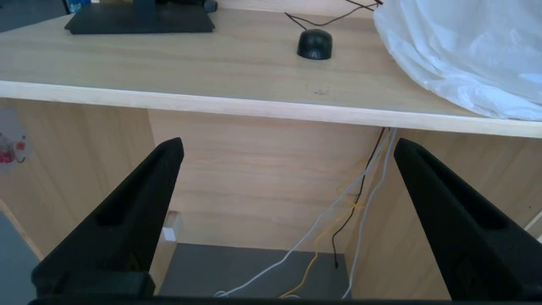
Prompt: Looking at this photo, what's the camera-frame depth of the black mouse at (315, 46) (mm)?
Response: 376 mm, roughly.

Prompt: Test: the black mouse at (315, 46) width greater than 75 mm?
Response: no

